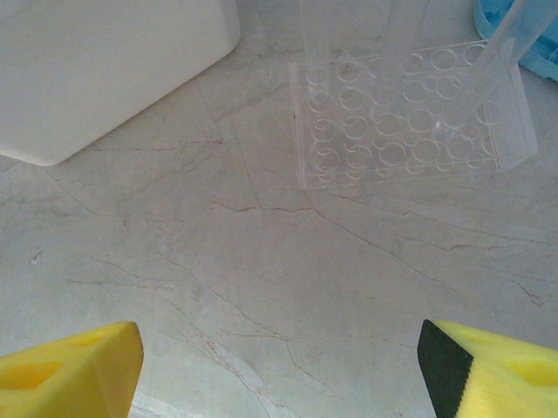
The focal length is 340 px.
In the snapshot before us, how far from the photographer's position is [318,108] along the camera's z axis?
0.229m

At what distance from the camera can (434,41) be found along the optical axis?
0.244 m

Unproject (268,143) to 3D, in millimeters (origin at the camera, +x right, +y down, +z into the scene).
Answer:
(-5, -48, 244)

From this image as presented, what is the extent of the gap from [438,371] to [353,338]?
0.134 m

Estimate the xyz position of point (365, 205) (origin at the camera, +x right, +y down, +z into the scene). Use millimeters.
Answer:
(60, -3, 226)

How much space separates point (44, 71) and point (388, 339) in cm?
24.8

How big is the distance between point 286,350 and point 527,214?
17.3 centimetres

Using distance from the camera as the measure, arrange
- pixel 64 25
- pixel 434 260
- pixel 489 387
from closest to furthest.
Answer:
pixel 489 387 < pixel 64 25 < pixel 434 260

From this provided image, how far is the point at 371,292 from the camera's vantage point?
21.5 cm

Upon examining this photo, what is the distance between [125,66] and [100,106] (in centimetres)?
3.6

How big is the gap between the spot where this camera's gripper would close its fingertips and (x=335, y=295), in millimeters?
131

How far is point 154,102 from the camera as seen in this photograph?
260mm

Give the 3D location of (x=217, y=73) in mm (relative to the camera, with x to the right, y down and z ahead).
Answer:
(-44, -105, 261)

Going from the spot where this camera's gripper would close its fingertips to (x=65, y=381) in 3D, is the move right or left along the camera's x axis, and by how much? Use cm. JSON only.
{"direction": "left", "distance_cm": 4.0}

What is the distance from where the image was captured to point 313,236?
0.226 m

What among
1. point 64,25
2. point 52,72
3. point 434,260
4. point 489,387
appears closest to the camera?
point 489,387

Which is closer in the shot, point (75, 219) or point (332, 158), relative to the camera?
point (332, 158)

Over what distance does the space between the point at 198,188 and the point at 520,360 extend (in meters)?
0.209

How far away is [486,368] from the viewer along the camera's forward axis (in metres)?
0.064

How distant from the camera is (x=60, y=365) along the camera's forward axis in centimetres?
6.8

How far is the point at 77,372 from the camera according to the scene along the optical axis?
0.066m

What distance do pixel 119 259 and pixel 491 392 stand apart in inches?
9.15

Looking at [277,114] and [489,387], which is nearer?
[489,387]

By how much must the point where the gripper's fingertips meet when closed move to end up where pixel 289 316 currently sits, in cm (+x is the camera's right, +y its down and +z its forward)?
(0.8, 3.3, 12.5)

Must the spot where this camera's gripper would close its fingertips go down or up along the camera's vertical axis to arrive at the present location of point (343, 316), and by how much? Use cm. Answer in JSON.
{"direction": "down", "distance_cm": 3.2}

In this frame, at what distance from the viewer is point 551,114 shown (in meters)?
0.223

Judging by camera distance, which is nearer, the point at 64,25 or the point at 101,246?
the point at 64,25
